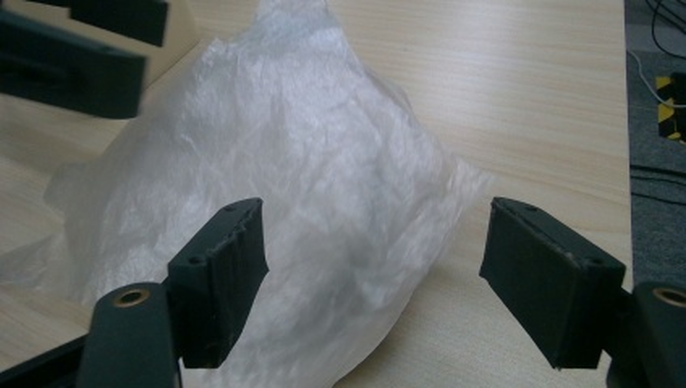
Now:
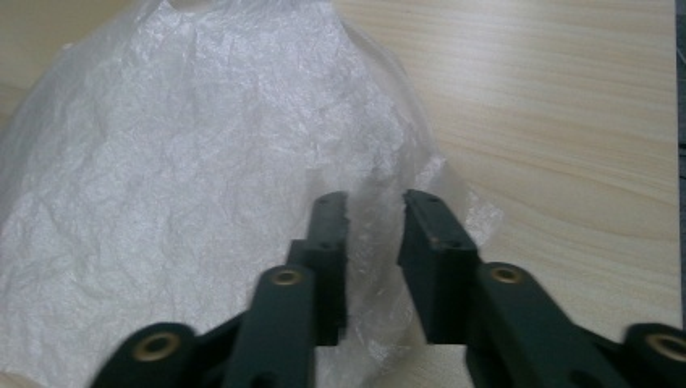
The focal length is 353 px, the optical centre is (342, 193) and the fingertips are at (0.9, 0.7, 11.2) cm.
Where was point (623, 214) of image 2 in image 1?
[587, 213]
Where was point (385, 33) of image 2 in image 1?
[387, 68]
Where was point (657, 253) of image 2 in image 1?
[614, 242]
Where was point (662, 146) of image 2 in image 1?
[616, 160]
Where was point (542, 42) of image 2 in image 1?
[518, 76]
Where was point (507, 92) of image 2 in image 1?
[490, 117]
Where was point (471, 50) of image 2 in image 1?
[460, 83]
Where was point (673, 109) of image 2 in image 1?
[625, 130]
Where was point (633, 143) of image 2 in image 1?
[593, 157]
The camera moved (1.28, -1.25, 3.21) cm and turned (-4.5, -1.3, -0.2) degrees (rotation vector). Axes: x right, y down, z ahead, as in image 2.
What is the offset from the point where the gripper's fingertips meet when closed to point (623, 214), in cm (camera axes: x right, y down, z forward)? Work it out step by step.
In image 1: (587, 213)
Lens distortion: small
Corrected for the turn = (587, 213) rotated by (4.5, 1.3, 0.2) degrees = (599, 186)
Disparity in y = 186 − 214 = -28 px
Pixels from centre = 186 − 193 = -7 px
Depth = (focal length × move down − pixels from centre × move ahead) / disparity = (353 × (-1.25) − (-7) × 3.21) / (-28) = (-441.25 − (-22.47)) / (-28) = -418.78 / (-28) = 15.0 cm
Right of the camera = (x − centre x) × depth / focal length = (623 − 342) × 15.0 / 353 = 11.9 cm
Down from the camera = (y − centre y) × depth / focal length = (214 − 193) × 15.0 / 353 = 0.9 cm
Offset = (right, down, depth) − fingertips = (11.9, 0.9, 15.0) − (0.9, 0.7, 11.2) = (11.0, 0.2, 3.8) cm
Between the fingers? no
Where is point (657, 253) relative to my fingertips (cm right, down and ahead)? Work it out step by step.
In image 1: (614, 242)
Lens distortion: small
Corrected for the turn = (614, 242) rotated by (4.5, 1.3, 0.2) degrees = (625, 216)
Disparity in y = 216 − 253 = -37 px
Pixels from centre = 216 − 193 = 23 px
Depth = (focal length × move down − pixels from centre × move ahead) / disparity = (353 × (-1.25) − 23 × 3.21) / (-37) = (-441.25 − 73.83) / (-37) = -515.08 / (-37) = 13.9 cm
Right of the camera = (x − centre x) × depth / focal length = (657 − 342) × 13.9 / 353 = 12.4 cm
Down from the camera = (y − centre y) × depth / focal length = (253 − 193) × 13.9 / 353 = 2.4 cm
Offset = (right, down, depth) − fingertips = (12.4, 2.4, 13.9) − (0.9, 0.7, 11.2) = (11.5, 1.7, 2.7) cm
Between the fingers? no
